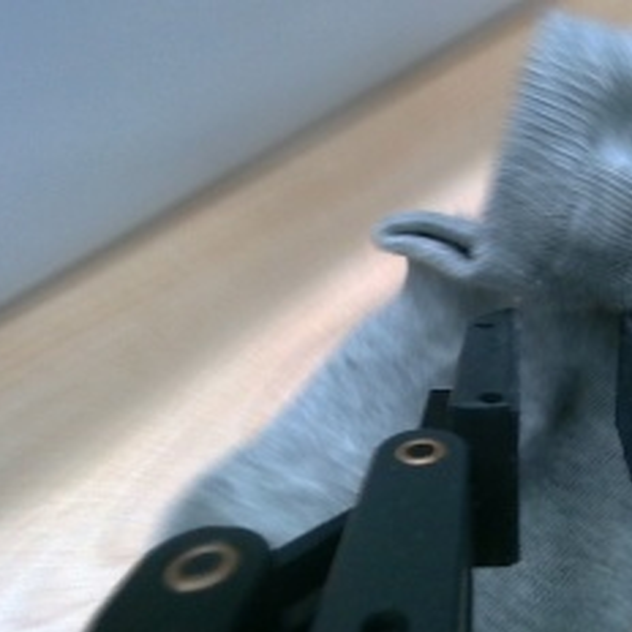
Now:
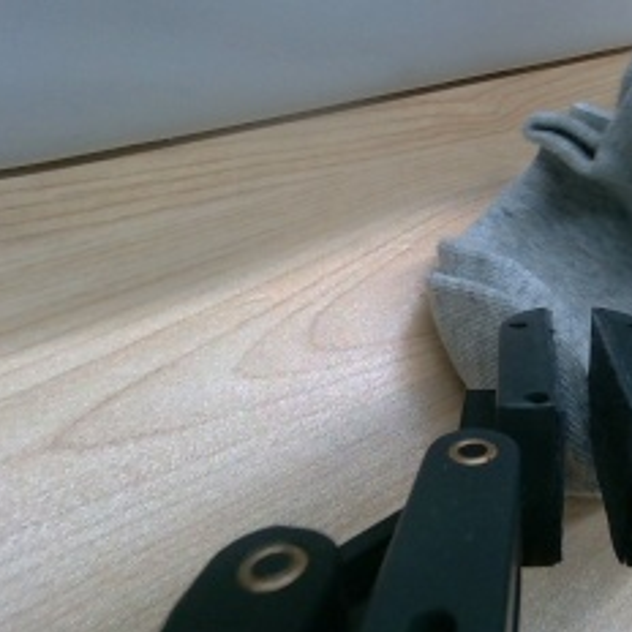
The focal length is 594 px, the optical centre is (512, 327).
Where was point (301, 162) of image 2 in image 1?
[124, 308]
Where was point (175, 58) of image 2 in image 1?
out of view
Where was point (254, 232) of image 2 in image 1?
[63, 420]
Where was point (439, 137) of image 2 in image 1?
[293, 219]
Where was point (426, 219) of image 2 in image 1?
[269, 336]
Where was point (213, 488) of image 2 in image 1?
out of view
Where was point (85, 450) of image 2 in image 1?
out of view
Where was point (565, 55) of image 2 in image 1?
[450, 55]
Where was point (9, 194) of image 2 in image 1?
out of view
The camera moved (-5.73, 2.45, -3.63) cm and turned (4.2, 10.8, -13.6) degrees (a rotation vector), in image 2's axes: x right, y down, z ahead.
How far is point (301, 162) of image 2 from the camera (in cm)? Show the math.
Same point in image 1: (124, 308)
Lens distortion: small
With the camera's turn undone = (124, 308) rotated by (-4.2, -10.8, 13.6) degrees = (-43, 232)
Disparity in x = -43 − 301 = -344 px
Pixels from centre = -43 − 512 = -555 px
Depth = (focal length × move right − pixels from centre × move ahead) ÷ disparity = (594 × (-5.73) − (-555) × (-3.63)) ÷ (-344) = (-3403.62 − 2014.65) ÷ (-344) = -5418.27 ÷ (-344) = 15.8 cm
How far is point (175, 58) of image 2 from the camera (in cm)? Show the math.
Same point in image 1: out of view, so can't triangulate
Depth ≈ 12.7 cm
